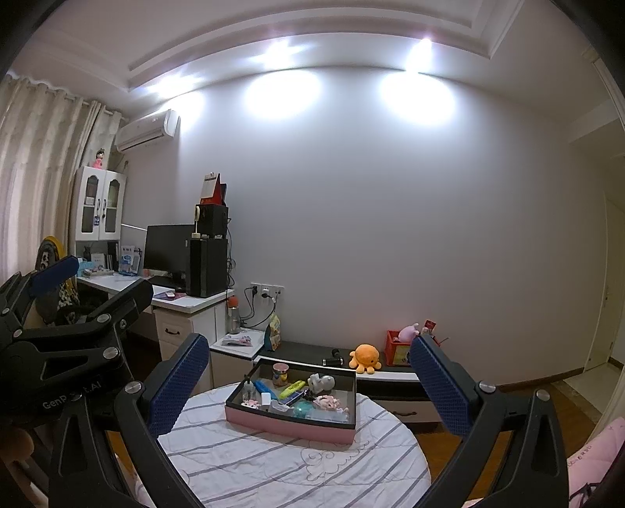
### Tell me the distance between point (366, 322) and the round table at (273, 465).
1.29 metres

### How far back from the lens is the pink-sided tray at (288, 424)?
0.41 metres

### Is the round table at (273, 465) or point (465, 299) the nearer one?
the round table at (273, 465)

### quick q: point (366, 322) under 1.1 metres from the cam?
no

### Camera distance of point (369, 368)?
1.25 metres

